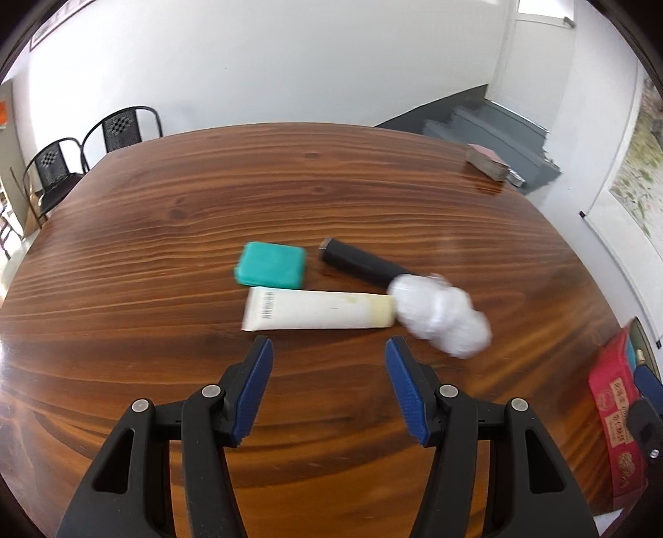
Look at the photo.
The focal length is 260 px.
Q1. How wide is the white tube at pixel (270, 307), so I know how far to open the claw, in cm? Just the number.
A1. 2.5

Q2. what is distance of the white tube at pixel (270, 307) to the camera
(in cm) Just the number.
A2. 16.7

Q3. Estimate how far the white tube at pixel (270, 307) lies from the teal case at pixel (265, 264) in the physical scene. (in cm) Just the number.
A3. 4.1

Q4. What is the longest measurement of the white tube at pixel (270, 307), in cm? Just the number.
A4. 10.2

